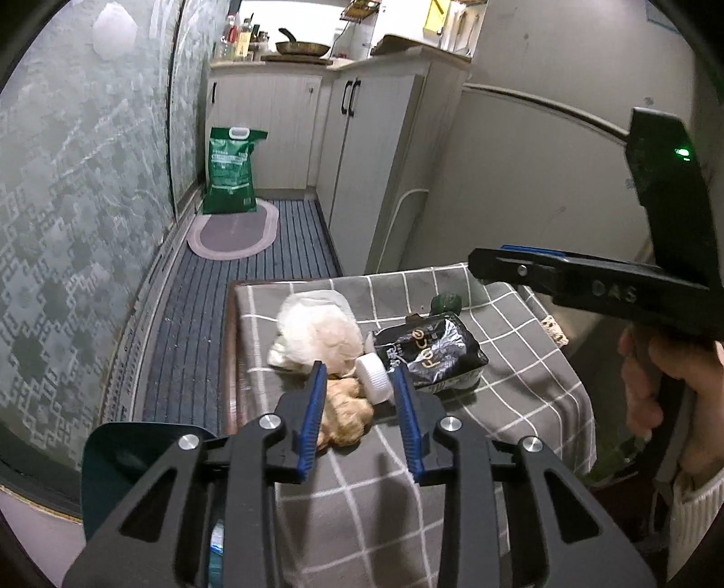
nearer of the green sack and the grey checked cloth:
The grey checked cloth
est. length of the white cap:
3 centimetres
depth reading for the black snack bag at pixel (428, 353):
17 centimetres
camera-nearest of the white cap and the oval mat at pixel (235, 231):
The white cap
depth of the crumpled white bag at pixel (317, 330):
17 centimetres
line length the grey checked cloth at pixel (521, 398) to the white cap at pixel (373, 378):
12 centimetres
